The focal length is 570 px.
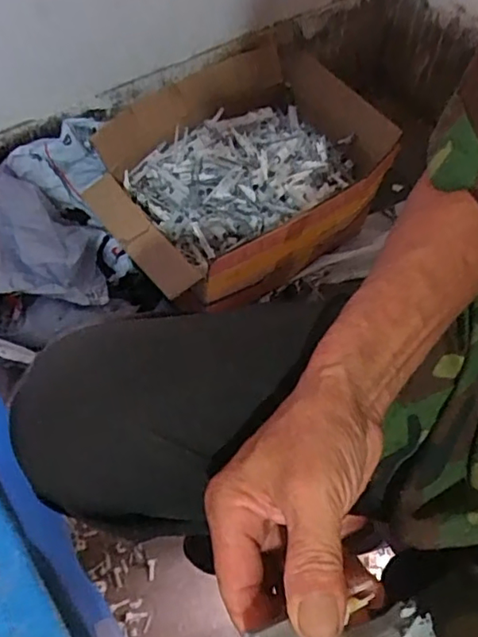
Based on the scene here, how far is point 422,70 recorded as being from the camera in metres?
1.277

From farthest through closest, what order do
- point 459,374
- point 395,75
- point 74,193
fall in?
point 395,75 > point 74,193 > point 459,374

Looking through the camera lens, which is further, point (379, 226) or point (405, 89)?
point (405, 89)

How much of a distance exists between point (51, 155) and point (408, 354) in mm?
797

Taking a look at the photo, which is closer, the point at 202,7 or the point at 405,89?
the point at 202,7

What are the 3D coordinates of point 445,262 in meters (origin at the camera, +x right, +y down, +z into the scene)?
(0.126, -0.034, 0.338)

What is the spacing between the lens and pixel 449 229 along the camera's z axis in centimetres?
34.1

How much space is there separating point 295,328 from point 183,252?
0.599 metres

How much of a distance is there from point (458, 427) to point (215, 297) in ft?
2.027

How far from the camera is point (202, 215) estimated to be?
0.946 metres

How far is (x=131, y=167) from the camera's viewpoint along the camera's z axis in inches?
39.30

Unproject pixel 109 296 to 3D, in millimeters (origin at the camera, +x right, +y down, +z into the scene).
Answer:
(-223, -39, 999)

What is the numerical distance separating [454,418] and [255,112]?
2.713ft

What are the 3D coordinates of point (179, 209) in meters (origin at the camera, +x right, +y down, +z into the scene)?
(-0.098, -0.183, 0.953)

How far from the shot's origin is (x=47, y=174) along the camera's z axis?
96.6cm

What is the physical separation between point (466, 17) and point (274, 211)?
61.3 cm

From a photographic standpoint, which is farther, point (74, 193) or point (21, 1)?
point (74, 193)

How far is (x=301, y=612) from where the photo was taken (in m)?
0.239

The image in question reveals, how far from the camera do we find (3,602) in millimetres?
273

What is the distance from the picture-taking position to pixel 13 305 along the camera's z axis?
93.6cm

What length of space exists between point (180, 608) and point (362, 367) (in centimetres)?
68.3

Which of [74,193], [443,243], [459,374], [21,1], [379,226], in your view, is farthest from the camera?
[379,226]

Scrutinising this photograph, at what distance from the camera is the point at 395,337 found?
12.67 inches
